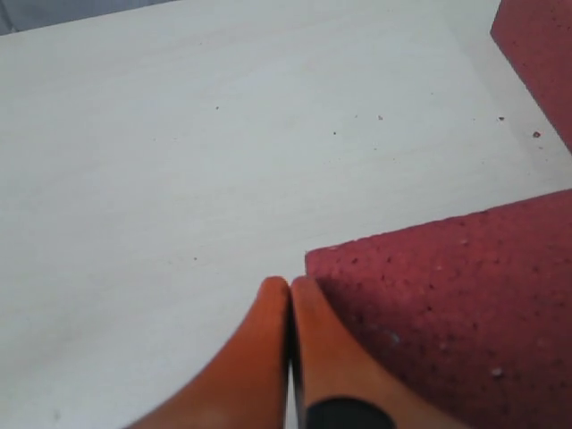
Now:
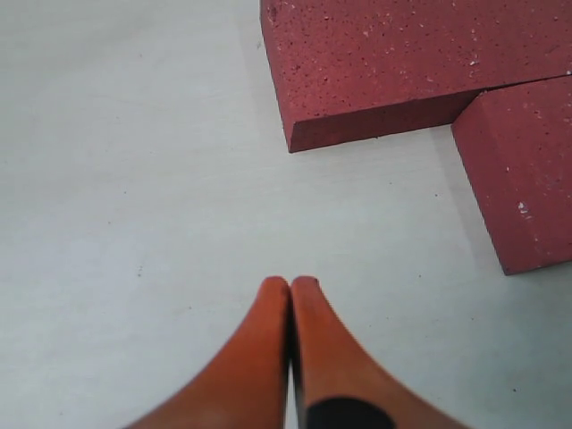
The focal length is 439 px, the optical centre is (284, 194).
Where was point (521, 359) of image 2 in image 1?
out of view
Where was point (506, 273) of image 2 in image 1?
out of view
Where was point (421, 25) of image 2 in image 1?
out of view
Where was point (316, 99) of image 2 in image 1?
out of view
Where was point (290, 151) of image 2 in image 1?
out of view
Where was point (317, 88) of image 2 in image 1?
out of view
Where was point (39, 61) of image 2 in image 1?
out of view
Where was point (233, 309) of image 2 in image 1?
out of view
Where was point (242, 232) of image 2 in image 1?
out of view
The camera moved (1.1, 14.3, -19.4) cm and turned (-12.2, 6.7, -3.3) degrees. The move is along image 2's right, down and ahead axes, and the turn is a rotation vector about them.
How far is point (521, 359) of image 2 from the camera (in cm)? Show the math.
Match in image 1: out of view, so can't triangulate
Depth ≈ 29.4 cm
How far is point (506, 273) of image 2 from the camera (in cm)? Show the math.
Match in image 1: out of view, so can't triangulate
Depth ≈ 31.0 cm
